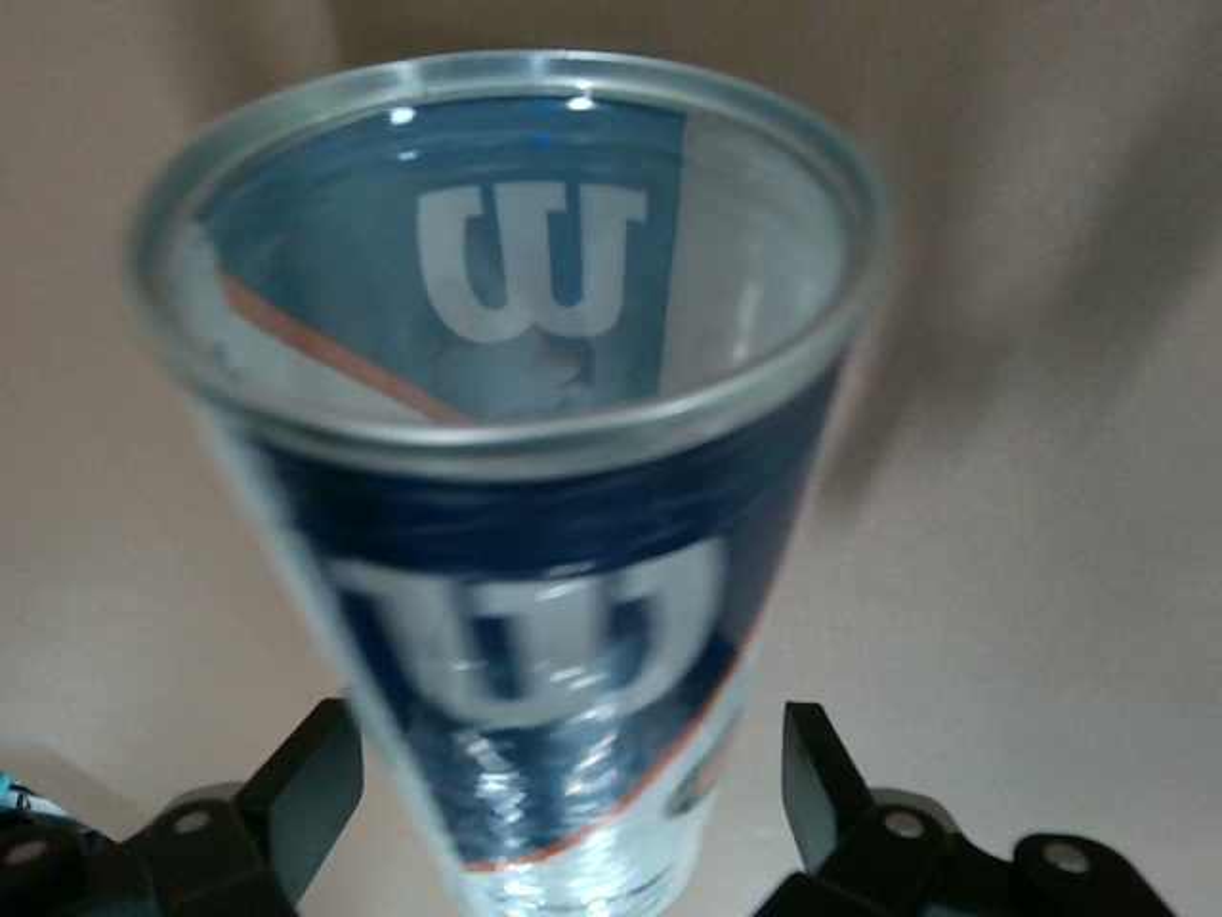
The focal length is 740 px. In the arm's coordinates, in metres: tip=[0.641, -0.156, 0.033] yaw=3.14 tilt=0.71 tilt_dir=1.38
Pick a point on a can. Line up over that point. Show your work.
Can: pixel (506, 316)
Spot straight below the gripper: (570, 746)
Gap right in the image ≈ -0.012 m
Gap up in the image ≈ 0.090 m
Image right, in the arm's axes = (cos(yaw), sin(yaw)) = (cos(3.14), sin(3.14)) = (-1.000, 0.002)
Image up, in the arm's axes = (-sin(yaw), cos(yaw)) = (-0.002, -1.000)
Move = gap right × image right + gap up × image up = -0.012 × (-1.000, 0.002) + 0.090 × (-0.002, -1.000) = (0.012, -0.090) m
Target = tip + move = (0.641, -0.156) + (0.012, -0.090) = (0.653, -0.246) m
Length of the move = √(0.012² + (-0.090)²) = 0.091 m
Already lined up (within 0.02 m)? 0.091 ≥ 0.02, so no
